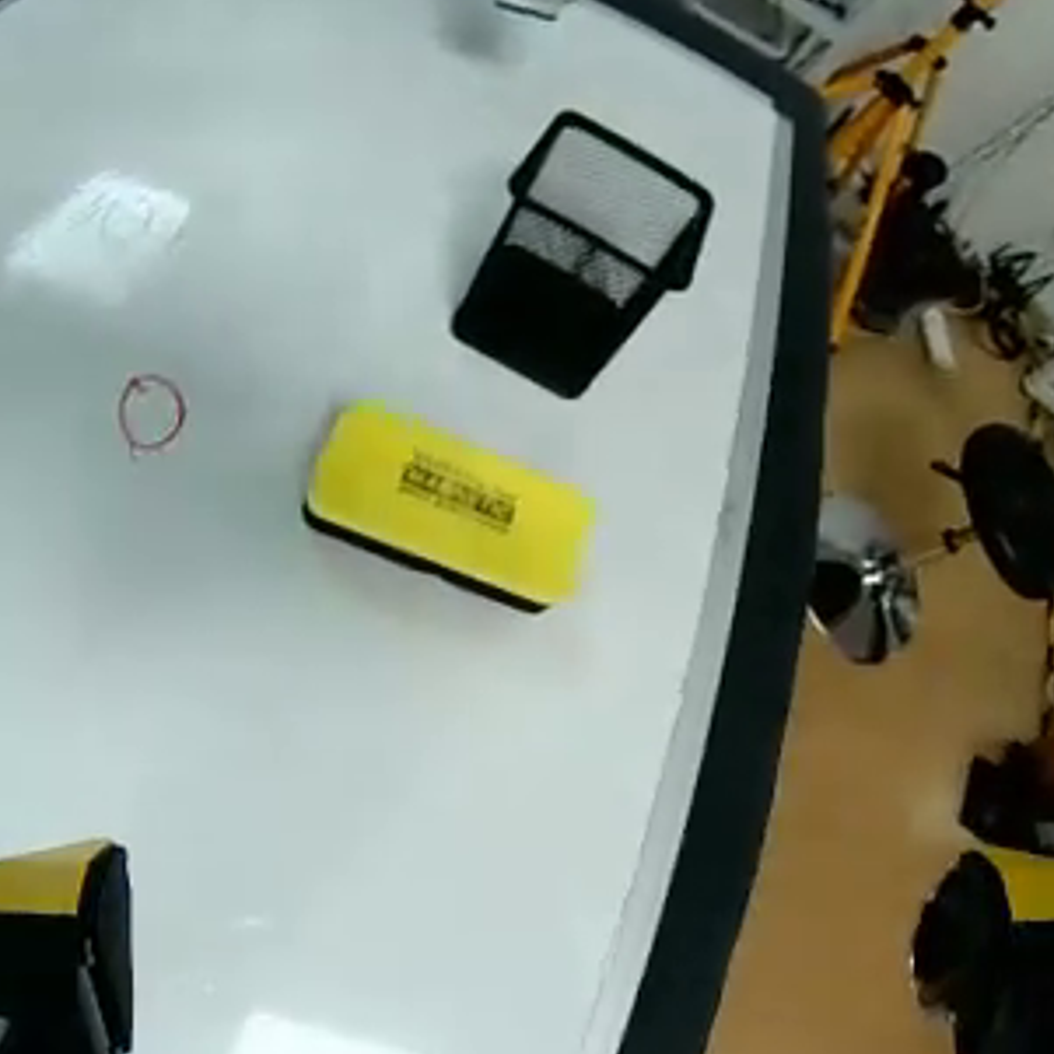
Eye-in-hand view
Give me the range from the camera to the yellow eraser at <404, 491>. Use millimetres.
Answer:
274 mm
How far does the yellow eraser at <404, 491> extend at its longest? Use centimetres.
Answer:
10.8 cm
